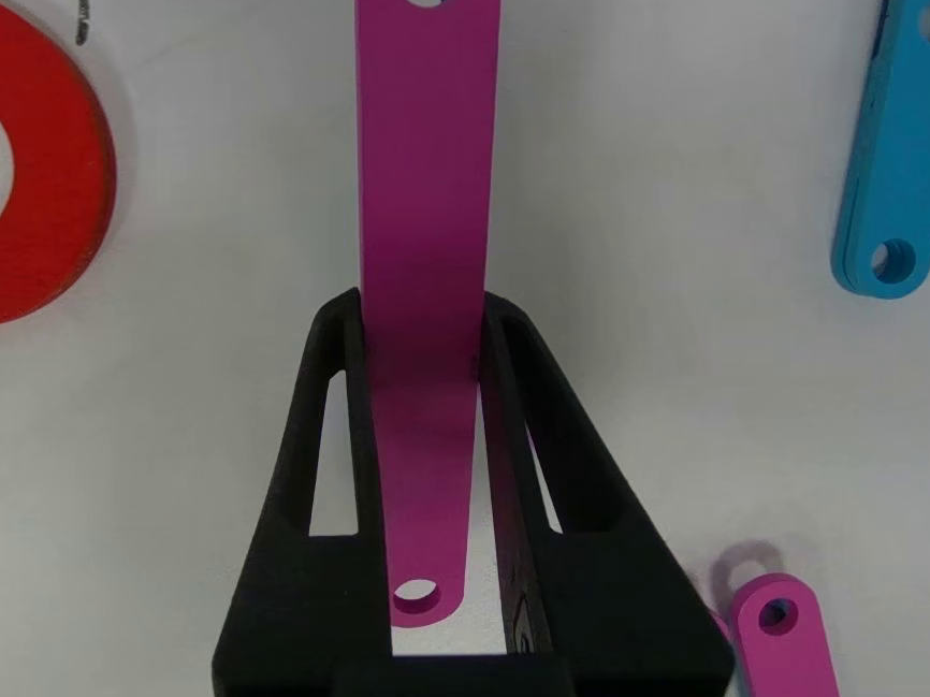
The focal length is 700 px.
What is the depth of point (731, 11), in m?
0.150
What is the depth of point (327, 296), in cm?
15.6
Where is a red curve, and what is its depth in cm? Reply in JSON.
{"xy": [30, 168], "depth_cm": 14.1}
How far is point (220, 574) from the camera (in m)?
0.164
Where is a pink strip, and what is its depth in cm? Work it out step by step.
Location: (427, 168)
Edges: (361, 295), (483, 295)
Apparent size = 483 - 361 = 122 px
Physical size ≈ 2.0 cm
Distance = focal length · physical size / apparent size = 700 · 2.0 / 122 = 11.5 cm
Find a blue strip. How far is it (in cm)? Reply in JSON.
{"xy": [916, 136], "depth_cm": 15.0}
